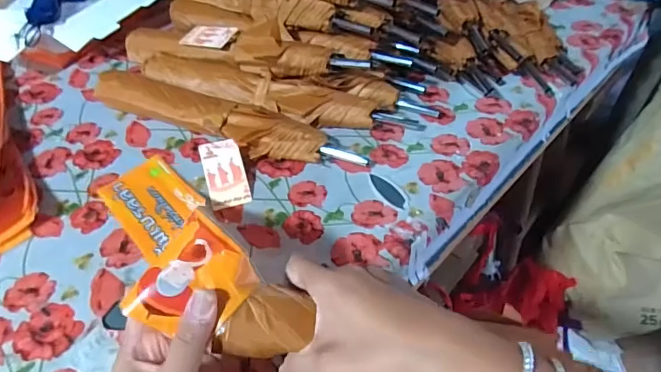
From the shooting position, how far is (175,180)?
0.488 m

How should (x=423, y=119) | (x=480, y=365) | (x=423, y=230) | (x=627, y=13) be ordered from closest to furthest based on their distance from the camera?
(x=480, y=365) → (x=423, y=230) → (x=423, y=119) → (x=627, y=13)

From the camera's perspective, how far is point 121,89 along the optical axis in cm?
54.5

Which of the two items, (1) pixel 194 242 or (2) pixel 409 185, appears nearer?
(1) pixel 194 242

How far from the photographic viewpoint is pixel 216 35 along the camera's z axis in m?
0.565

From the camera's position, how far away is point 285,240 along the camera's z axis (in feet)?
1.414

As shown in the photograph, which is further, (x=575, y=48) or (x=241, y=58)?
(x=575, y=48)

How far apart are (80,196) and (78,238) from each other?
61mm

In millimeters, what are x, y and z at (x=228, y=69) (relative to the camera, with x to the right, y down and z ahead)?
(-126, -144, 562)

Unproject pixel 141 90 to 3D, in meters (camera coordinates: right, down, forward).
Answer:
(-0.225, -0.114, 0.543)

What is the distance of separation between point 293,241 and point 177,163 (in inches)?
6.95

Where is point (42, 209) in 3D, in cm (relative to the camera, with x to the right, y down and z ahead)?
(-29.3, 2.4, 46.3)

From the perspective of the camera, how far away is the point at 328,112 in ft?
1.720

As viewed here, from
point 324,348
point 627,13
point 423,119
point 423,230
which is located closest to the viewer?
point 324,348

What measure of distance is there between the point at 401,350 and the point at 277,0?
0.440m

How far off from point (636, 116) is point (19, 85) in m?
1.083

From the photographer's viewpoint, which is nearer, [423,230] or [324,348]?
[324,348]

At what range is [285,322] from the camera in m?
0.282

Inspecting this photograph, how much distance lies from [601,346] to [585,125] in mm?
516

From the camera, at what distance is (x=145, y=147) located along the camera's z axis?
0.533 m

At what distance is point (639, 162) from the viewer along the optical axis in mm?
873

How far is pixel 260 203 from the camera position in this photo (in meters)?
0.465

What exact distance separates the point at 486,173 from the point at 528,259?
68.5cm
